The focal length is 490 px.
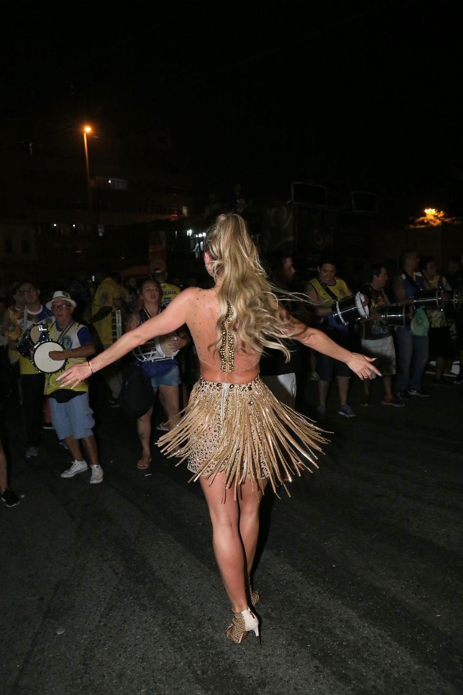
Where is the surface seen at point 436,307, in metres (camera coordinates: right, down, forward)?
(2.75, -0.53, 6.61)

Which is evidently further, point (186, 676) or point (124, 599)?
point (124, 599)

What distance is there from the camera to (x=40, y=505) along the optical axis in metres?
4.45

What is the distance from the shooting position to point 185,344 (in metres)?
5.06

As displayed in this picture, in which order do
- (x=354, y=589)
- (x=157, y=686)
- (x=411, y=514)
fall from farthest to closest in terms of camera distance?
(x=411, y=514)
(x=354, y=589)
(x=157, y=686)

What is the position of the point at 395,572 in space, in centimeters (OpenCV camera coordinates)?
(106, 144, 317)

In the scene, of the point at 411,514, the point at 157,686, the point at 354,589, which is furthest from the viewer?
the point at 411,514

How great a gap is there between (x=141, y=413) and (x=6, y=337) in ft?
12.7

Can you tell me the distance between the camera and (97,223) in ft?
151

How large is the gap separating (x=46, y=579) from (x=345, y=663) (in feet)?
6.57

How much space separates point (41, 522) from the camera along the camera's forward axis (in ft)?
13.5

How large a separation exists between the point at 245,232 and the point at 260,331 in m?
0.49

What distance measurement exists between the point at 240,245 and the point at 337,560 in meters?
2.25

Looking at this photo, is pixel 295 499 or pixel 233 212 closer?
pixel 233 212

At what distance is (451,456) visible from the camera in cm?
506

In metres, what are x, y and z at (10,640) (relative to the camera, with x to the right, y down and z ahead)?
(-1.23, 1.63, 2.74)

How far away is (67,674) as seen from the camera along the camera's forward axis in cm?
246

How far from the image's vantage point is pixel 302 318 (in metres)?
4.20

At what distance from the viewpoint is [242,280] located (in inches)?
94.0

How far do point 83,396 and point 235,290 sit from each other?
2982mm

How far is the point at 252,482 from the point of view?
2.59 metres

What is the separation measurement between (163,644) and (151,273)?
6.14 metres

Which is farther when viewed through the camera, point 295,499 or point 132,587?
point 295,499
